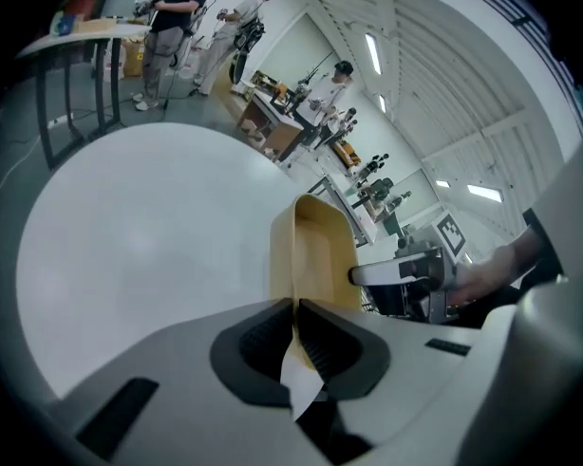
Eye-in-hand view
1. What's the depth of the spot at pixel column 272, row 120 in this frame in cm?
118.2 cm
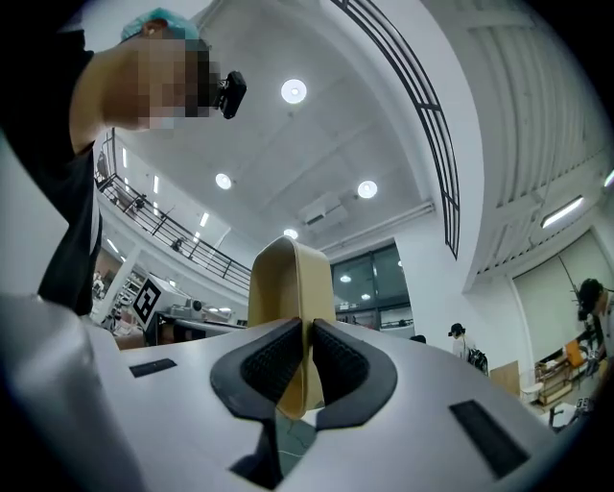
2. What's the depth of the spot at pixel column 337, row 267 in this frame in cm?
535.2 cm
